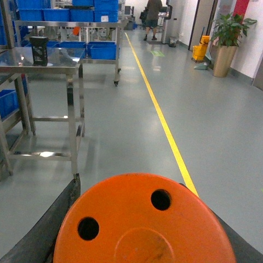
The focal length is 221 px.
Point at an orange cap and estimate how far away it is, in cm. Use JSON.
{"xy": [145, 225], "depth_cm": 7.0}
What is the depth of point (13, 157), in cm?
150.0
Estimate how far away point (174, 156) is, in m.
1.866
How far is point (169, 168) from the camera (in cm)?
171.4
